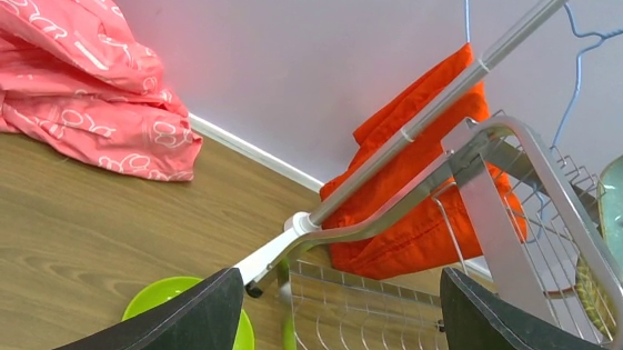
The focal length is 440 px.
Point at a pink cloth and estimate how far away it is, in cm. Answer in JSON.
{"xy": [82, 89], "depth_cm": 51.1}
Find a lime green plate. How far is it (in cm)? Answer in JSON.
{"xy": [161, 291], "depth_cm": 50.3}
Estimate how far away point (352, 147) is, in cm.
78.3
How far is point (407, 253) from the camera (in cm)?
59.3
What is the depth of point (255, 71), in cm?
67.2
